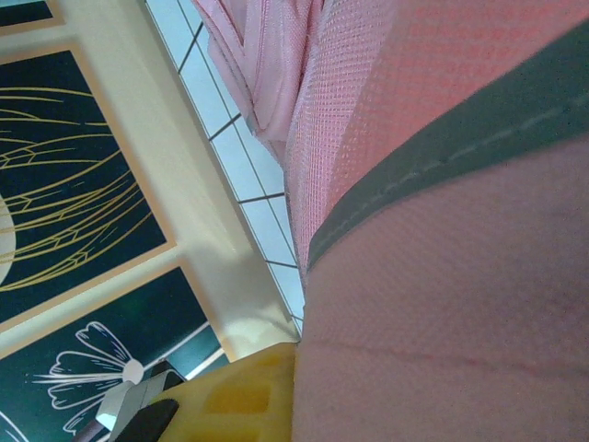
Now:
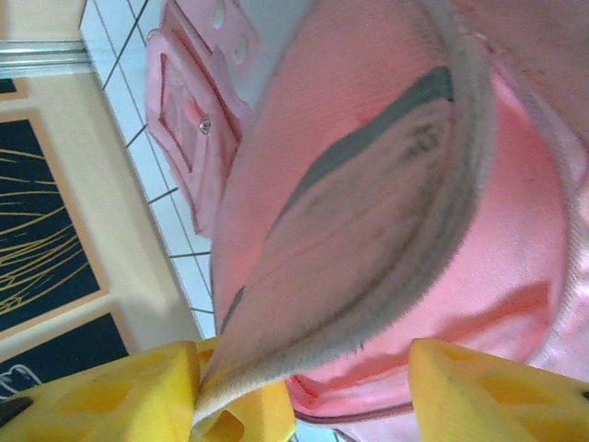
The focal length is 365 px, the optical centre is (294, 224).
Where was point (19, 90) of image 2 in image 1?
[56, 15]
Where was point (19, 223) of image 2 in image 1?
[76, 171]
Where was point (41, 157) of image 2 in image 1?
[89, 93]
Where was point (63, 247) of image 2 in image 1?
[124, 196]
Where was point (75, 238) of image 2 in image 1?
[135, 185]
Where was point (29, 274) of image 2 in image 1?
[93, 227]
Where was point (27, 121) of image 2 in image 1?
[68, 52]
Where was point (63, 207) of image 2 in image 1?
[118, 151]
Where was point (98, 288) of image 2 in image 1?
[164, 241]
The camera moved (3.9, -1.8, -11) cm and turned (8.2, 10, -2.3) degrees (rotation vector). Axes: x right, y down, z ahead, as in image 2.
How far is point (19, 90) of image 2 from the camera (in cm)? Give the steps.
In image 1: (56, 15)
Lens distortion: small
With the camera's turn undone = (56, 15) rotated by (-8.2, -10, 2.3) degrees = (-15, 46)
Parallax in y = 46 − 90 = -44 px
Pixels from centre = 46 − 224 = -178 px
Depth = (focal length × move down − pixels from centre × move ahead) / parallax = (365 × (-1.8) − (-178) × (-11)) / (-44) = (-657 − 1958) / (-44) = -2615 / (-44) = 59.4 cm
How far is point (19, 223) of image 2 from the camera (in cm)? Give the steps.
In image 1: (76, 171)
Lens distortion: small
With the camera's turn undone = (76, 171) rotated by (-8.2, -10, 2.3) degrees = (-16, 209)
Parallax in x = -16 − 19 = -35 px
Pixels from centre = -16 − 294 = -310 px
Depth = (focal length × move right − pixels from centre × move ahead) / parallax = (365 × 3.9 − (-310) × (-11)) / (-35) = (1423.5 − 3410) / (-35) = -1986.5 / (-35) = 56.8 cm
